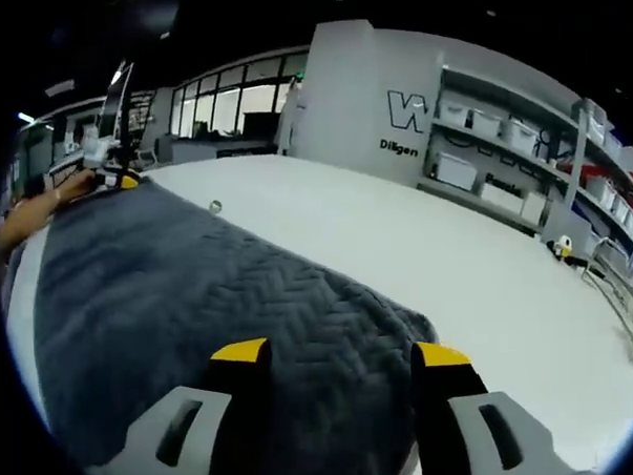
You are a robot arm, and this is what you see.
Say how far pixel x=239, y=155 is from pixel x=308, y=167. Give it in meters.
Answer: about 1.86 m
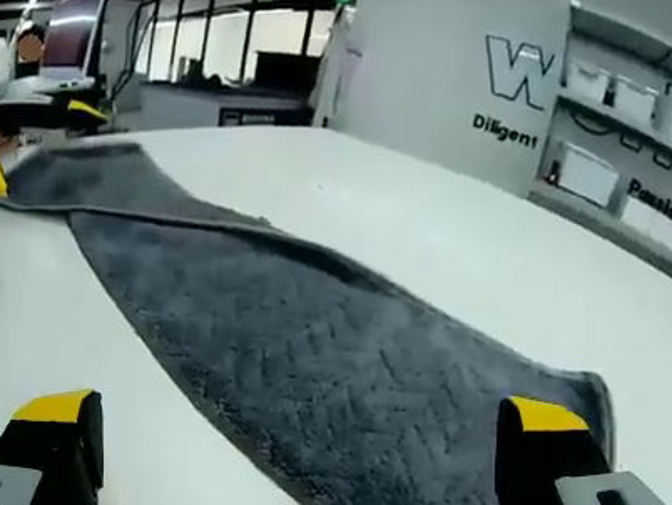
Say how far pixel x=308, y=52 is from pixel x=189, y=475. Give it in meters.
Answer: about 4.16 m
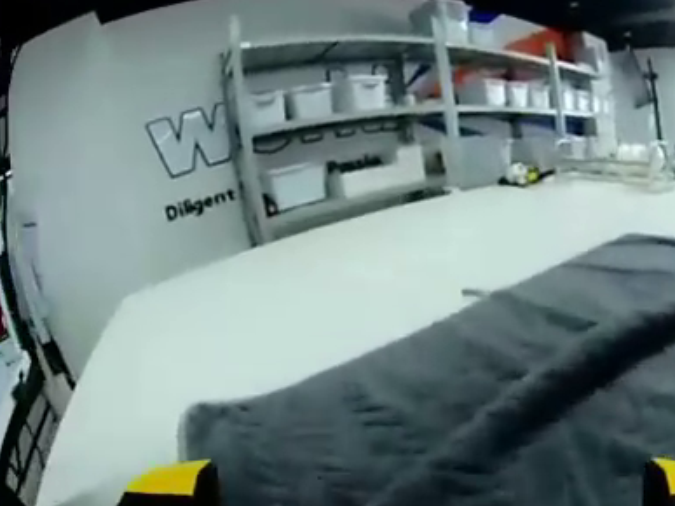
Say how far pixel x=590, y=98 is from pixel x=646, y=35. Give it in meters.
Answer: about 2.32 m
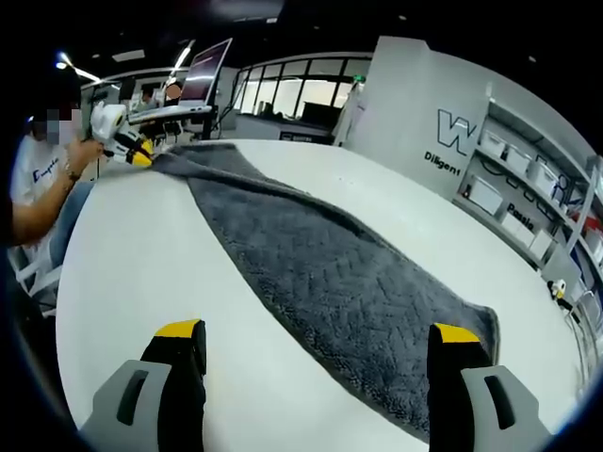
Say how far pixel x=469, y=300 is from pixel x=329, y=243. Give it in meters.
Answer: about 0.23 m
